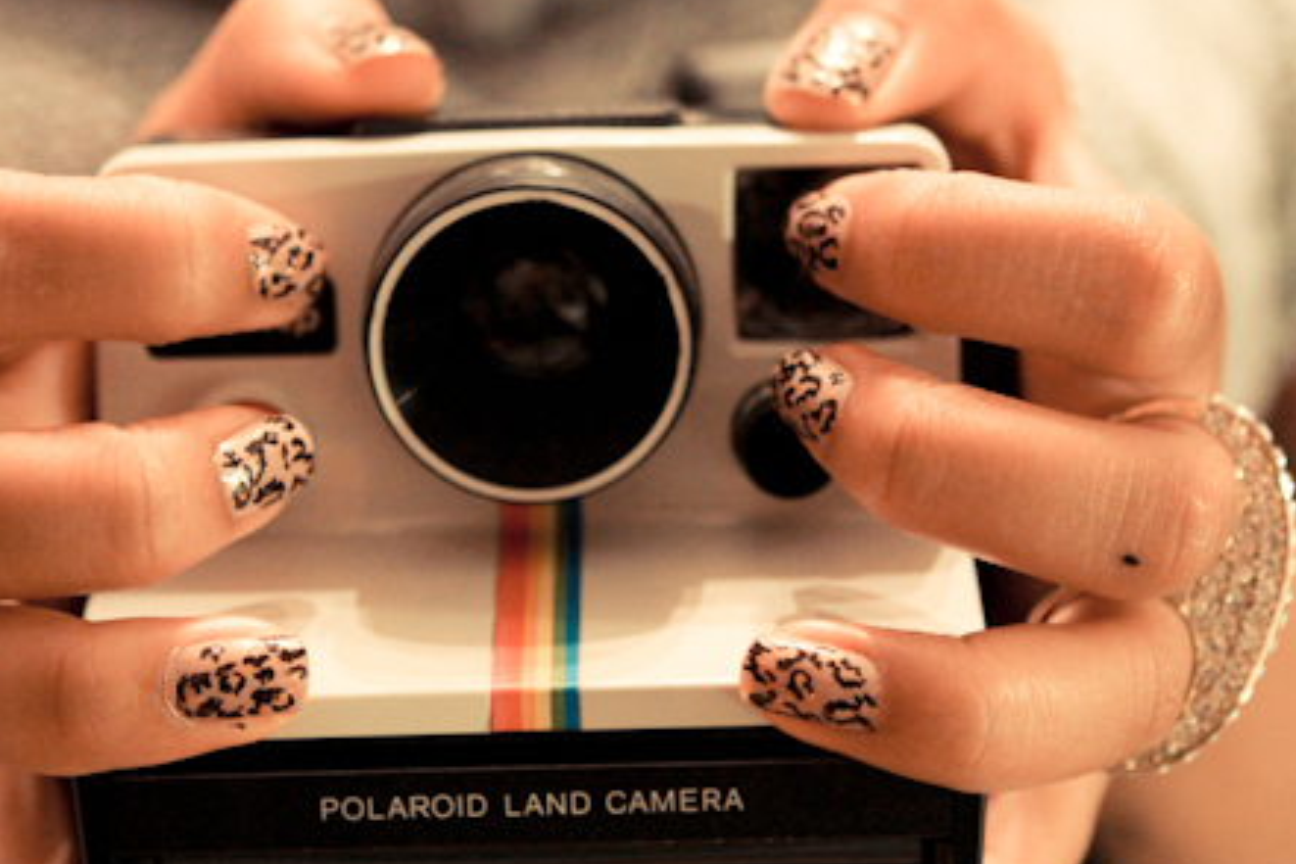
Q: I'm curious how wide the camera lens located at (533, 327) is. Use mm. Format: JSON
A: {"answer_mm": 42}
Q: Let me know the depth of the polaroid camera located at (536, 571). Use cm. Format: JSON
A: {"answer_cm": 18.7}
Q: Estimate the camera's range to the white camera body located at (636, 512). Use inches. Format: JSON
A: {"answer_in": 7.8}
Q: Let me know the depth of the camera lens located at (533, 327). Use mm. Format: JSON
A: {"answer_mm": 190}
